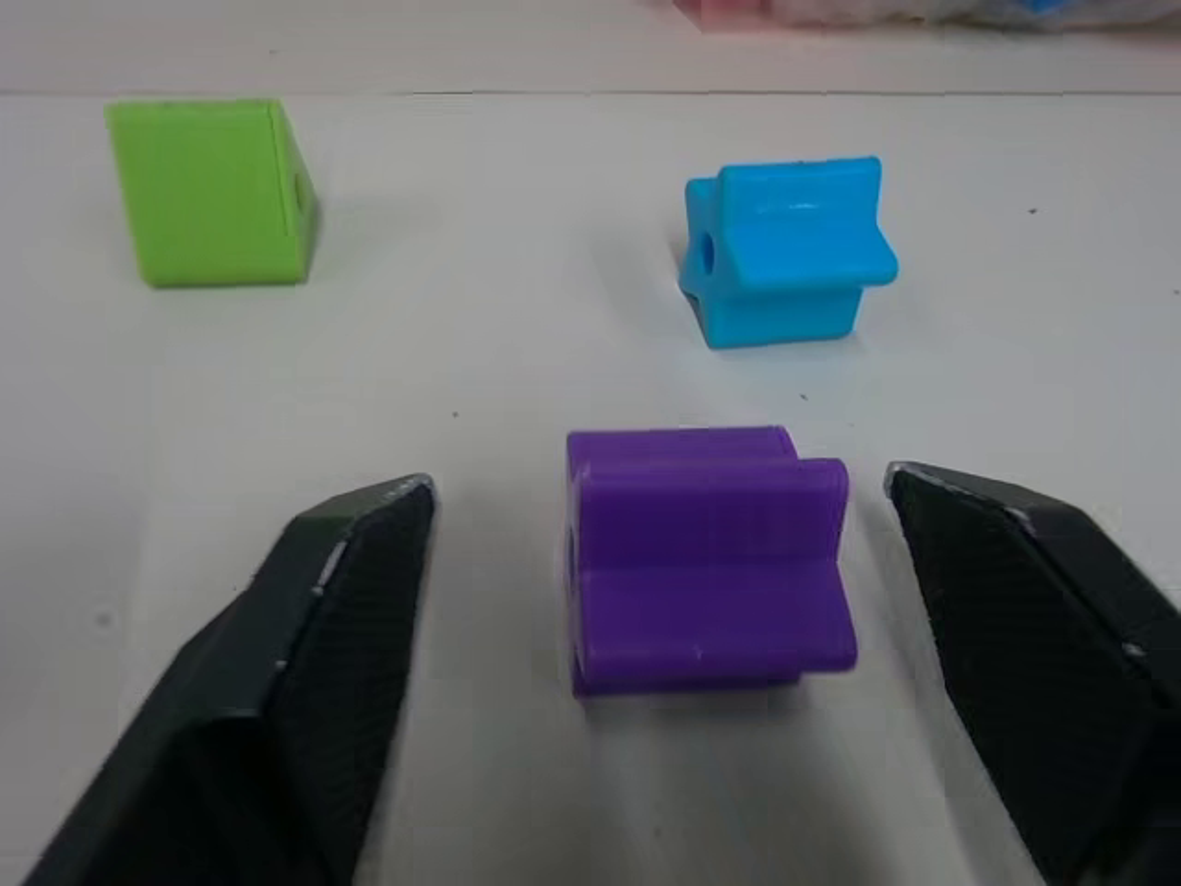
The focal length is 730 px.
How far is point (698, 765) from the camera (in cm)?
8.7
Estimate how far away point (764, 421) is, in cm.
12.7
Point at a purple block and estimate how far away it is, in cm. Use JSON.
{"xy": [703, 580], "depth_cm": 8.2}
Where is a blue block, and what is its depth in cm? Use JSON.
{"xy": [785, 253], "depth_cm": 12.8}
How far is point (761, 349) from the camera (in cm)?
14.1
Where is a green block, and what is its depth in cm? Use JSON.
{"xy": [218, 198], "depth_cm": 13.4}
